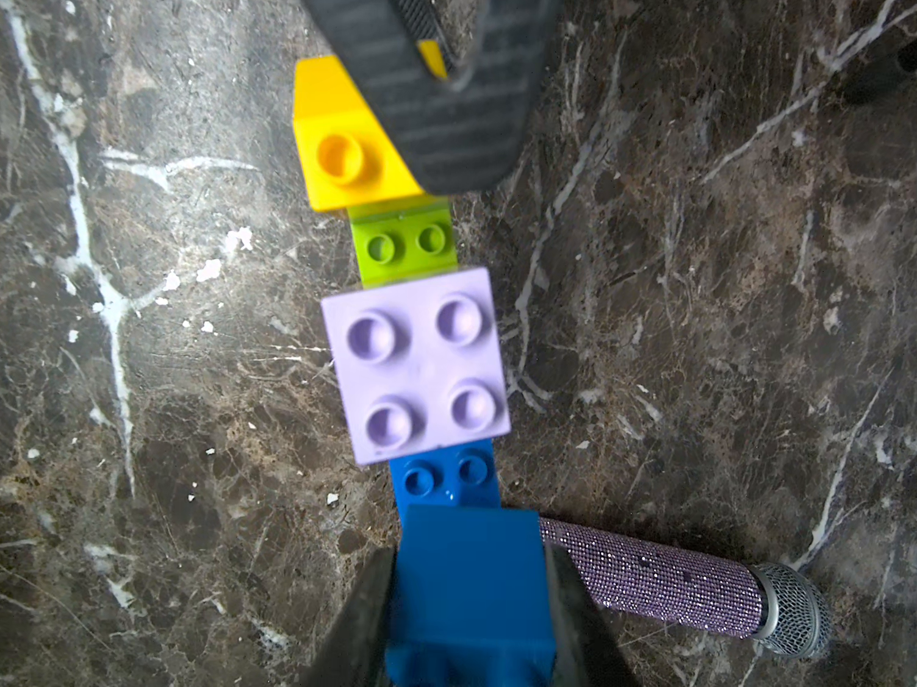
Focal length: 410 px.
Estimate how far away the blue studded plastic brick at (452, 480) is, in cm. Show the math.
Actual size ≈ 2.5 cm
Edges: (395, 492), (494, 472)
Size in the image = √((494 - 395)² + (492 - 472)²) = 101 px
Depth = focal length × actual size / size in the image = 410 × 2.5 / 101 = 10.1 cm
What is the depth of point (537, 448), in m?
0.26
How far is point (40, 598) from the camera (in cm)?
24.0
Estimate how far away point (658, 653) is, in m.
0.30
